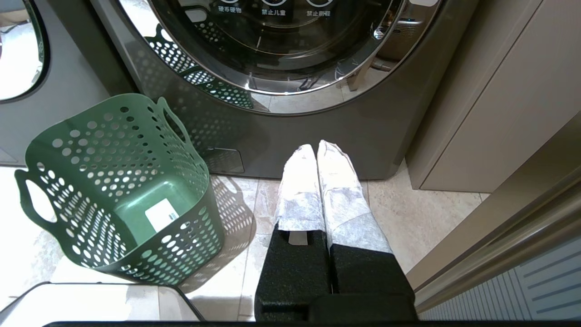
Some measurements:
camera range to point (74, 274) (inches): 29.1
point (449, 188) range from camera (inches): 33.4
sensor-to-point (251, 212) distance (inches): 33.4
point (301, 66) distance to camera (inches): 22.5
